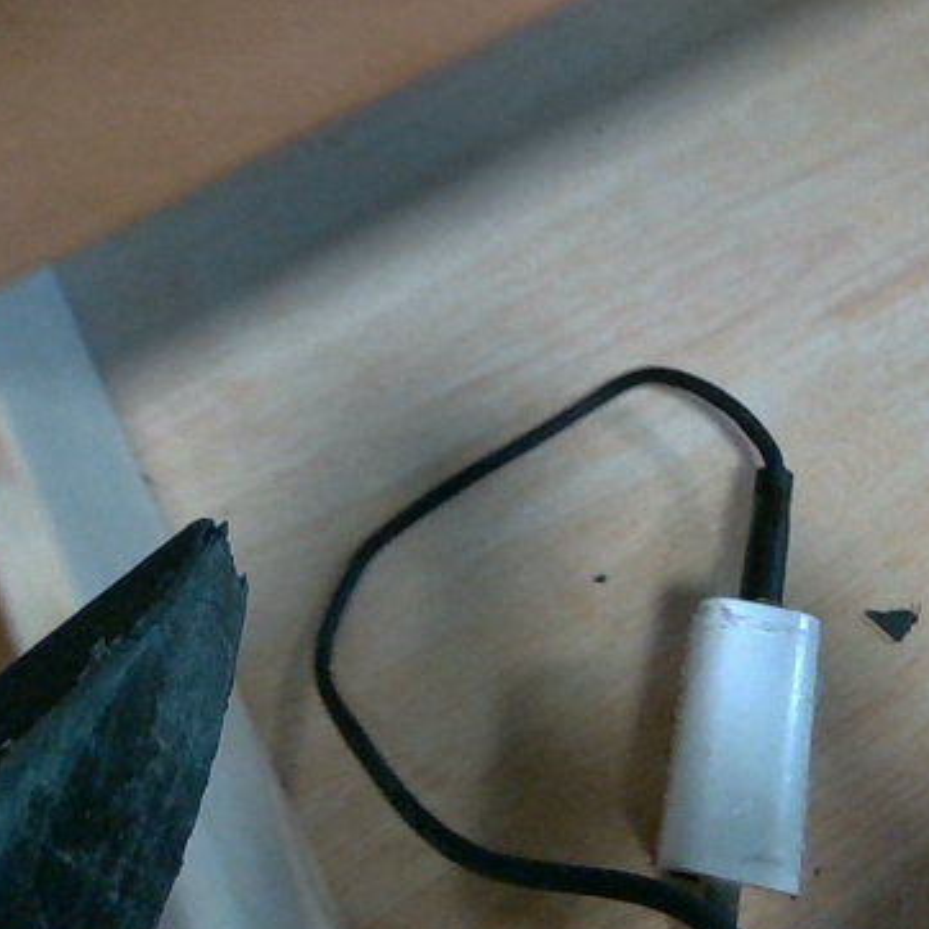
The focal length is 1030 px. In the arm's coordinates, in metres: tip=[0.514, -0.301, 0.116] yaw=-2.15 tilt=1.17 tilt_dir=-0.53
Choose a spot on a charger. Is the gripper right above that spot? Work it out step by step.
Charger: pixel (740, 737)
Spot straight below the gripper: (647, 846)
Error right in the picture ≈ 0.017 m
Error up in the picture ≈ 0.011 m
Picture right, in the arm's axes = (cos(yaw), sin(yaw)) = (cos(-2.15), sin(-2.15)) = (-0.547, -0.837)
Picture up, in the arm's axes = (-sin(yaw), cos(yaw)) = (0.837, -0.547)
Move = error right × picture right + error up × picture up = 0.017 × (-0.547, -0.837) + 0.011 × (0.837, -0.547) = (0.000, -0.020) m
Goal = tip + move = (0.514, -0.301) + (0.000, -0.020) = (0.514, -0.321) m
Distance to move = √(0.000² + (-0.020)²) = 0.02000 m
Lined up (within 0.02 m)? 0.02000 ≥ 0.02, so no
